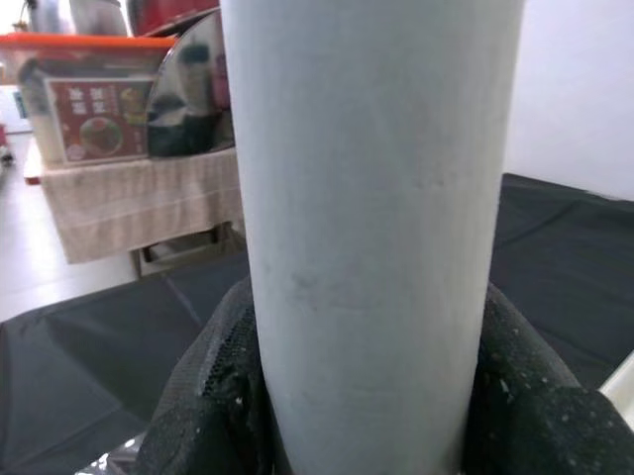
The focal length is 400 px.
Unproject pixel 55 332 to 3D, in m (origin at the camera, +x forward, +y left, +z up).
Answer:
(0.381, 0.250, -0.093)

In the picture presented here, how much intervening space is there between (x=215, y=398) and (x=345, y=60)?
49 mm

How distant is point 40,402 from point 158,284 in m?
0.164

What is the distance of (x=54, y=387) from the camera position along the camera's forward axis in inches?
12.60

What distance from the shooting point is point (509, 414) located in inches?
2.26

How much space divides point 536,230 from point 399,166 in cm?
51.7

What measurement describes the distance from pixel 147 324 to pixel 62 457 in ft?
0.459

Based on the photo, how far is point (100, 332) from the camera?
1.246 feet

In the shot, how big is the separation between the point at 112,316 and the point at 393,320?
0.416 metres

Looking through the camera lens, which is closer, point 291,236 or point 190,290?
point 291,236

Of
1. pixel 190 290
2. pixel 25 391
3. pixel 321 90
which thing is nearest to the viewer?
pixel 321 90

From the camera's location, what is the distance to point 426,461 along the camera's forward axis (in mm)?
60

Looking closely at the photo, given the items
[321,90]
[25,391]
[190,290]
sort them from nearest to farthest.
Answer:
1. [321,90]
2. [25,391]
3. [190,290]

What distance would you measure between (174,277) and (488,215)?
452mm

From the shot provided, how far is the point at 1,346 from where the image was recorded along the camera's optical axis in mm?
367

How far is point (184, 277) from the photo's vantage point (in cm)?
46.1

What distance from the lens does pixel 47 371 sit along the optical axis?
33.7 cm

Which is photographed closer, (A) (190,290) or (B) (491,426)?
(B) (491,426)

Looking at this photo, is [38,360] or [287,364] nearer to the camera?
[287,364]

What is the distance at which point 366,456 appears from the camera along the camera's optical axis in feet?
0.189

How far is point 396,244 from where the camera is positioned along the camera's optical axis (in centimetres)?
5.1

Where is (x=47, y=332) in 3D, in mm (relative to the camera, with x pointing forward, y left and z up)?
(381, 259, -93)

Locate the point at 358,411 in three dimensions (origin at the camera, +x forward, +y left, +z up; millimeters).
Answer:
(56, -6, -24)
